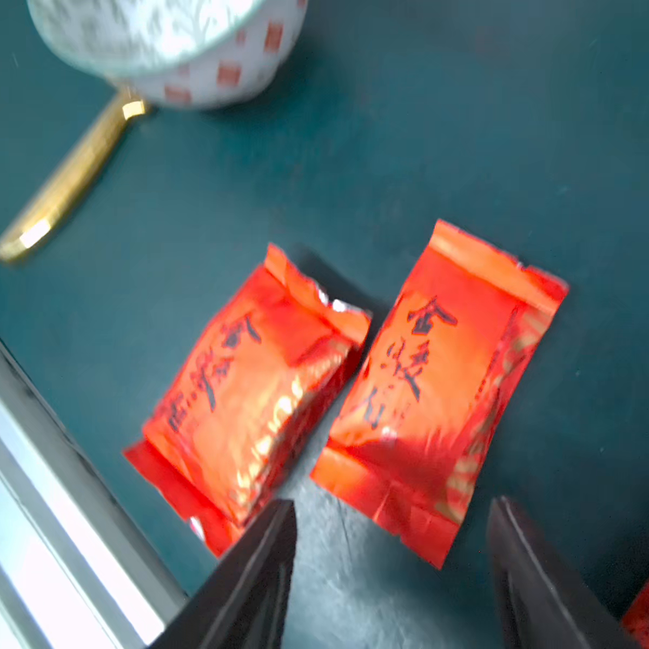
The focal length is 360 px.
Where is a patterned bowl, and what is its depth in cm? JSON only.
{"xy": [197, 52], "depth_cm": 13.2}
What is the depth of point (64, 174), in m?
0.20
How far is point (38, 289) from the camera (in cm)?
19.1
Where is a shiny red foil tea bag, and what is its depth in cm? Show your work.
Pixel: (272, 361)
Endpoints: (186, 360), (304, 440)
Apparent size = √((304 - 186)² + (440 - 360)²) = 143 px
Real size ≈ 5.4 cm
Distance from the camera = focal length × real size / apparent size = 360 × 5.4 / 143 = 13.6 cm
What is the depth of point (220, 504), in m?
0.13
